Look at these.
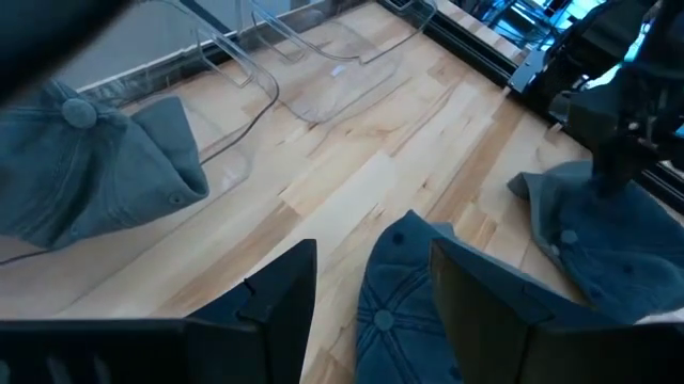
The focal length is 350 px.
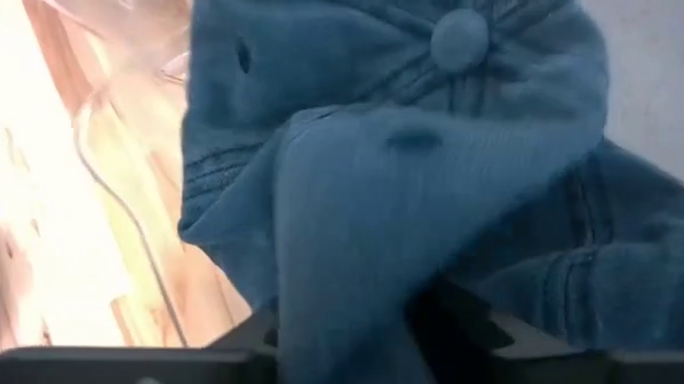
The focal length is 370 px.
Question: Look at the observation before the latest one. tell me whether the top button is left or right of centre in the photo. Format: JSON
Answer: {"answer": "left"}

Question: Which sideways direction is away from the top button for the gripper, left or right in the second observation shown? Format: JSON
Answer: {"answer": "left"}

